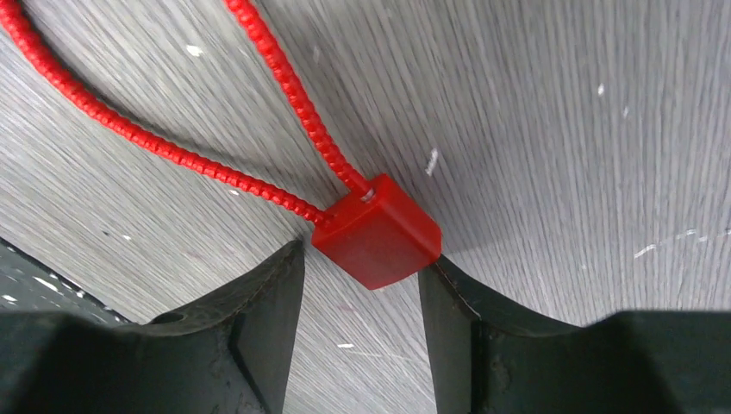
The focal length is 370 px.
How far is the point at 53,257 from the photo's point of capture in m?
0.162

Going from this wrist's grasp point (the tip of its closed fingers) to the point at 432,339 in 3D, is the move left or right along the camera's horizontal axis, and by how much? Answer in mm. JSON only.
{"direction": "right", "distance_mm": 23}

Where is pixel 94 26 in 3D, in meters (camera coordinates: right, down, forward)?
(-0.072, -0.048, 0.097)

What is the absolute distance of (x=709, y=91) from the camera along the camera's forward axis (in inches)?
4.04

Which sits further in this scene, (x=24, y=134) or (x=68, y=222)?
(x=68, y=222)

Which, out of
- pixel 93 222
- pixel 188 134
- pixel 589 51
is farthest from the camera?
pixel 93 222

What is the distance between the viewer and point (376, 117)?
0.112 m

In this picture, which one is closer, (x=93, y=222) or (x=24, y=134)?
(x=24, y=134)

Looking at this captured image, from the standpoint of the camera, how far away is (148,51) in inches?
3.98

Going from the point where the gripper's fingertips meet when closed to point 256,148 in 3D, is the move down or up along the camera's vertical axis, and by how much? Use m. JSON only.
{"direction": "up", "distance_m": 0.036}

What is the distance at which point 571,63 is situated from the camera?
3.89 inches

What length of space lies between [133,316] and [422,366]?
6.30 inches

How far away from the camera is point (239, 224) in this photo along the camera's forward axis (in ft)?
0.474

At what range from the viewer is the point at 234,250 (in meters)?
0.155

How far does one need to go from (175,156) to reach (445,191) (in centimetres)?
9.0

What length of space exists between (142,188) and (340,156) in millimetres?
77

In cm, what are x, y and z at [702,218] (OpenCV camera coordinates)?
(12.0, 0.4, 13.3)

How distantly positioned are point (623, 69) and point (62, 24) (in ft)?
0.491

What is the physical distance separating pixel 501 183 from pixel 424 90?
0.143 feet

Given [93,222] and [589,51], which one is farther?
[93,222]

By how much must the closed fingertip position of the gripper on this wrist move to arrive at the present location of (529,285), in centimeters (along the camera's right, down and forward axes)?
(7.4, 1.7, 1.2)

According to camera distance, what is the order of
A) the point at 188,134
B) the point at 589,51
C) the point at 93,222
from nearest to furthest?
the point at 589,51 < the point at 188,134 < the point at 93,222

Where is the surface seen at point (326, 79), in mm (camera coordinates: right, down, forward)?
(-12, -36, 105)

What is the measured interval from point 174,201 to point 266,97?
2.31 inches

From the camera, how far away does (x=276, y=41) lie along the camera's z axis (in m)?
0.095

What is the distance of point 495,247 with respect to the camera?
0.147 m

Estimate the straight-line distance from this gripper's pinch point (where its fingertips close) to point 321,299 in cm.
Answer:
4.1
